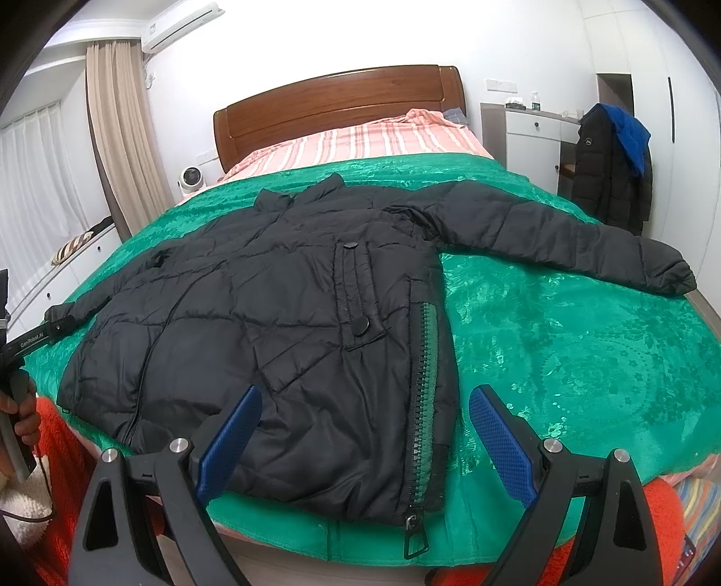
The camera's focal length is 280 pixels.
Give the depth of the side zipper relative to the camera. Give it in inches.
That's 5.9 inches.
What is the depth value of the spot at (x=258, y=452), in inches?
It's about 5.3 inches away.
The spot at (x=209, y=431) is how far from the camera, in inches?
Roughly 2.8 inches.
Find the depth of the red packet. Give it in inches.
There isn't a red packet in this view.
Give the pixel coordinates of the small fan.
(x=192, y=178)
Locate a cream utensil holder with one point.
This photo doesn't show any cream utensil holder.
Farther one, the spot at (x=376, y=221) or the jacket at (x=270, y=325)?
My answer is the spot at (x=376, y=221).
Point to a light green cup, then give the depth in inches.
This photo doesn't show any light green cup.
